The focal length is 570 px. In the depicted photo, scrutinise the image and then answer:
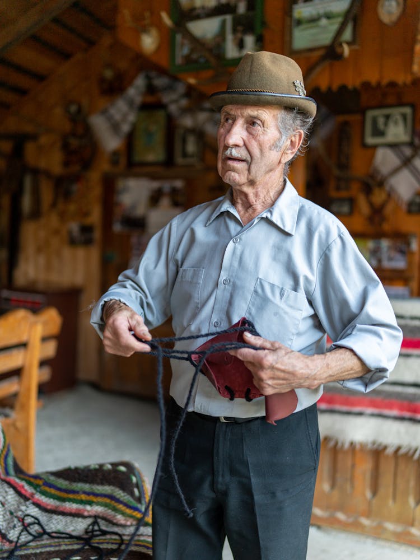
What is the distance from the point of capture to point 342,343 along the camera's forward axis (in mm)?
1130

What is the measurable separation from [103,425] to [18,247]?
7.07ft

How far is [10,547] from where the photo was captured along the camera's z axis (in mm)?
1719

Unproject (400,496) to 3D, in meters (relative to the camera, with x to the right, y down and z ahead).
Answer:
(0.83, 0.95, 2.48)

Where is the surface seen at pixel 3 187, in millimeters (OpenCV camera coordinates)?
(-1895, -851, 5199)

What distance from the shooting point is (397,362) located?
8.02 ft

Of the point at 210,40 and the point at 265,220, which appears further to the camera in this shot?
the point at 210,40

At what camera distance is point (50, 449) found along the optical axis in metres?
3.55

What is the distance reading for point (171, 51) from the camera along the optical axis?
2881mm

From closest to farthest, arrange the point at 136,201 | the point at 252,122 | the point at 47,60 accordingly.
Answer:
the point at 252,122 < the point at 47,60 < the point at 136,201

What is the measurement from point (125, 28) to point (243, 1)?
0.66 metres

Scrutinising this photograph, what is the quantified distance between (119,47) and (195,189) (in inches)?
53.6

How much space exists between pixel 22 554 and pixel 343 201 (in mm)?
3518

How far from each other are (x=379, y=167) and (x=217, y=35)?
2.03 m

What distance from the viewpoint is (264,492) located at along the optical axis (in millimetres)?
1259

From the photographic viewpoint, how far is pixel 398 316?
247cm

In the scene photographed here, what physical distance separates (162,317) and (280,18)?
5.74ft

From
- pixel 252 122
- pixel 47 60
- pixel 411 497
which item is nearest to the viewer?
pixel 252 122

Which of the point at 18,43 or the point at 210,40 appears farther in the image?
the point at 210,40

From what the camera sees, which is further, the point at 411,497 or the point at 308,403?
the point at 411,497

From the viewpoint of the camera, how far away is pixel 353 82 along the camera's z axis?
2656mm

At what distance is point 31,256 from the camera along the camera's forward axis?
534cm

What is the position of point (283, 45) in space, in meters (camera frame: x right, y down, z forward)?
(0.34, -1.09, 2.62)
